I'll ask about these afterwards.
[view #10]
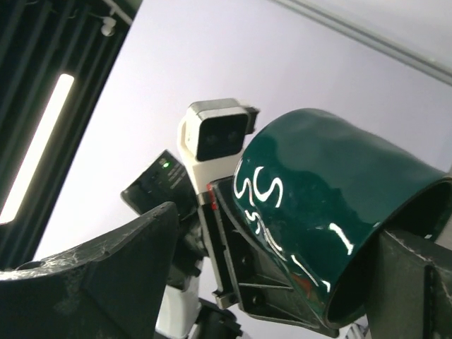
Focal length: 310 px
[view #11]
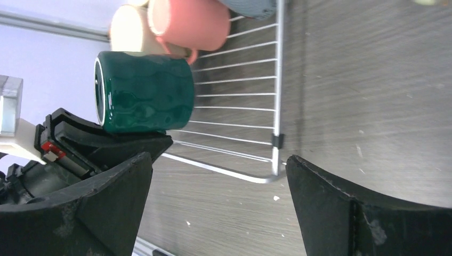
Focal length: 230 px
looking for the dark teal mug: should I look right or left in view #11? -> left
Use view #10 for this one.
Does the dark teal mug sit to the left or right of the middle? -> right
